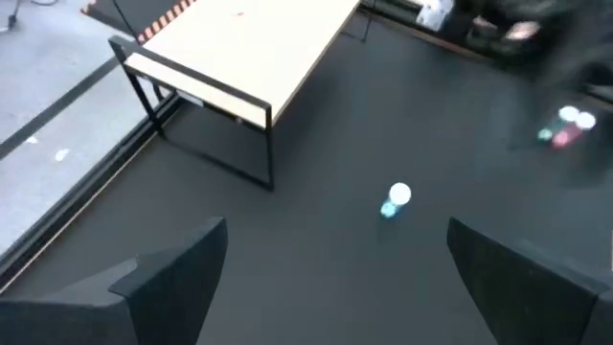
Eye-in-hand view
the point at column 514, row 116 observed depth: 22.6 inches.
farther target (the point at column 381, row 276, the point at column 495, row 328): The point at column 381, row 276.
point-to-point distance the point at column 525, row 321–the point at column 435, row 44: 27.4 inches.
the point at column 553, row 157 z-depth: 21.1 inches.
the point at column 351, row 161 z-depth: 19.8 inches.
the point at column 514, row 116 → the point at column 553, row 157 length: 3.8 inches.
